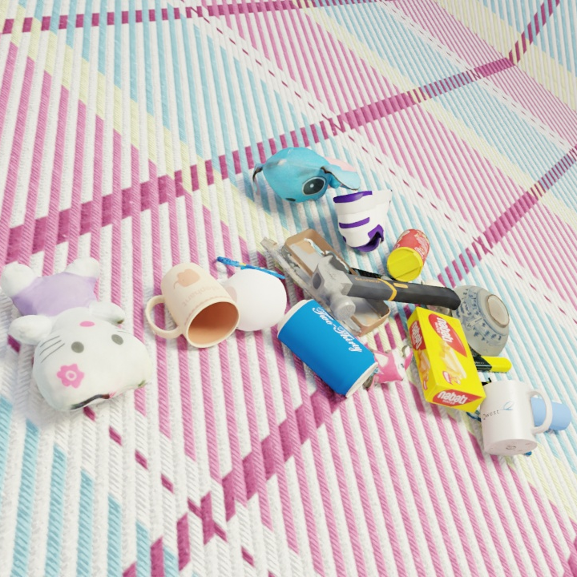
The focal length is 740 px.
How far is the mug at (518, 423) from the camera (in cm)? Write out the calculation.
Opposite edges: (515, 380), (515, 455)
Actual size ≈ 11.9 cm
Apparent size = 455 - 380 = 75 px
Depth = focal length · actual size / apparent size = 740 · 11.9 / 75 = 117.4 cm
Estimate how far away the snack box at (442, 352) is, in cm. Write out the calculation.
Opposite edges: (425, 308), (459, 409)
Actual size ≈ 17.8 cm
Apparent size = √((459 - 425)² + (409 - 308)²) = 107 px
Depth = focal length · actual size / apparent size = 740 · 17.8 / 107 = 123.1 cm
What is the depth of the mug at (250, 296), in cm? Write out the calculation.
Opposite edges: (222, 286), (284, 286)
Actual size ≈ 9.1 cm
Apparent size = 284 - 222 = 62 px
Depth = focal length · actual size / apparent size = 740 · 9.1 / 62 = 108.6 cm
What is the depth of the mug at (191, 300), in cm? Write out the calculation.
Opposite edges: (161, 280), (236, 327)
Actual size ≈ 12.2 cm
Apparent size = √((236 - 161)² + (327 - 280)²) = 89 px
Depth = focal length · actual size / apparent size = 740 · 12.2 / 89 = 101.4 cm
